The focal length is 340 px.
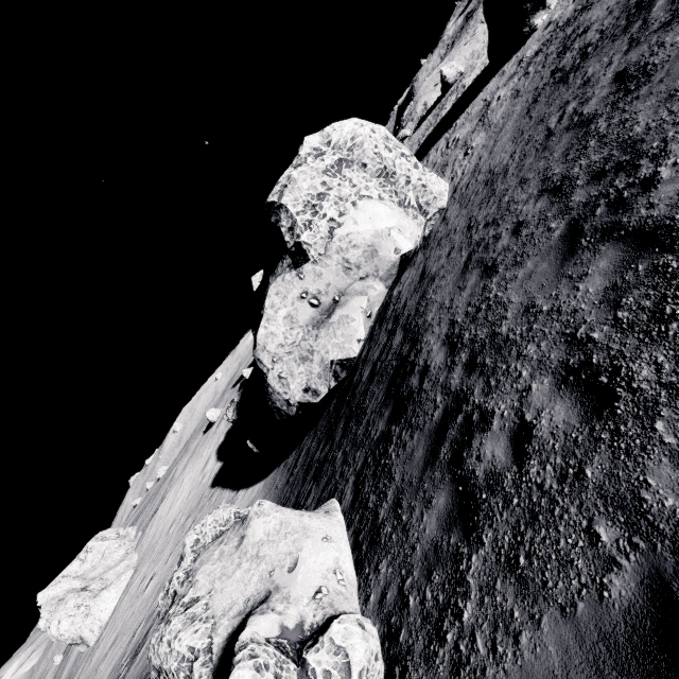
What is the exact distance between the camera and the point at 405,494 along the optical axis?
6039mm

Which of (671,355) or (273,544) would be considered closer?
(671,355)

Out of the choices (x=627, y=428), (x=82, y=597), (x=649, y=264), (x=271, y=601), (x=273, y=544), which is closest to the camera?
(x=627, y=428)

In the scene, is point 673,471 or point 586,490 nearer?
point 673,471

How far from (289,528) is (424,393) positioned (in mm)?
3953

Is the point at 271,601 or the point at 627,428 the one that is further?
the point at 271,601

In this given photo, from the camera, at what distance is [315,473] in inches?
500

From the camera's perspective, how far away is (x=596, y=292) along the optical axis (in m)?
4.58

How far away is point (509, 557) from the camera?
11.6 ft

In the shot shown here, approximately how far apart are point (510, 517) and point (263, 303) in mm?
15124

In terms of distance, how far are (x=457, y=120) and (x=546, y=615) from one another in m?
31.1

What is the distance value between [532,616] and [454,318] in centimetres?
642

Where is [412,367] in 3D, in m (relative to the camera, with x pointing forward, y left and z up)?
(9.33, -2.00, -0.77)

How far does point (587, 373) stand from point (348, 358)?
431 inches

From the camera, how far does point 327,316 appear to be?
15578mm

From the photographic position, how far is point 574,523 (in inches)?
123

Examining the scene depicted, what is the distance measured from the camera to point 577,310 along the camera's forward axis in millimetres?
4711

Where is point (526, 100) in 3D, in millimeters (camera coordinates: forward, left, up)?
(14477, -7985, 10201)

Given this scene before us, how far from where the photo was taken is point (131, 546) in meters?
44.0

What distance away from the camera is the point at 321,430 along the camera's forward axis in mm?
15828

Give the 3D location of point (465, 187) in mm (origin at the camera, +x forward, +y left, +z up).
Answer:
(15484, -5734, 6944)

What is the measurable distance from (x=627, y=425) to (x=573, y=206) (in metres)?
4.94

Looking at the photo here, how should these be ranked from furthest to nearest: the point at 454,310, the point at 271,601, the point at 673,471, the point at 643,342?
the point at 454,310 > the point at 271,601 > the point at 643,342 > the point at 673,471
